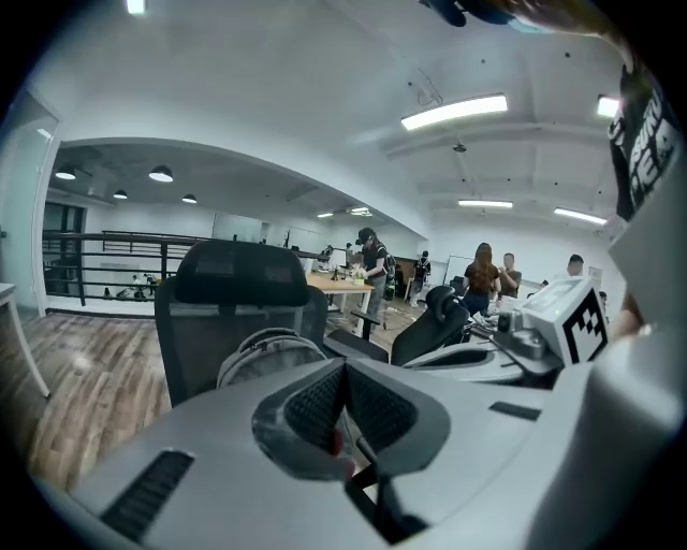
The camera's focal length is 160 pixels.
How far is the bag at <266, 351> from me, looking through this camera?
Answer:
331 millimetres
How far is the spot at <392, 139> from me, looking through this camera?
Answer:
2530 millimetres
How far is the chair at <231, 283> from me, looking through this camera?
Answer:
376 millimetres
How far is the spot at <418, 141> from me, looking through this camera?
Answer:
2362 millimetres
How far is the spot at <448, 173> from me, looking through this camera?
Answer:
3048 millimetres
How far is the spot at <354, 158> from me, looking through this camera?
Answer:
2637 millimetres
